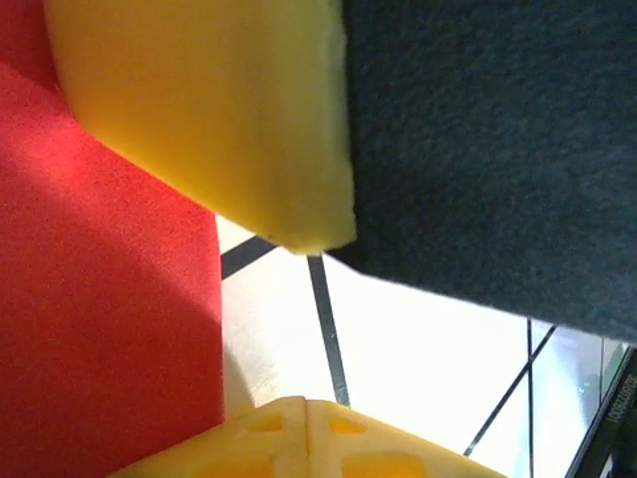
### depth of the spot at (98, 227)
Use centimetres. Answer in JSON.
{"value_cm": 6.4}

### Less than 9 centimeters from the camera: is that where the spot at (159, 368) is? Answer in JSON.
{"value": true}

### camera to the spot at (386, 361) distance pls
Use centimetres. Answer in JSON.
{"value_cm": 12.2}

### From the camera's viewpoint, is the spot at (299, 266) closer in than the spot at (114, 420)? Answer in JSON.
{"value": false}

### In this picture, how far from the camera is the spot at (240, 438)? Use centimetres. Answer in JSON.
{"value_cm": 7.5}

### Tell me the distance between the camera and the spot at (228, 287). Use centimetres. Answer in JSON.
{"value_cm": 8.2}

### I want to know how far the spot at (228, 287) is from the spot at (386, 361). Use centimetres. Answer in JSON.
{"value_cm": 5.3}

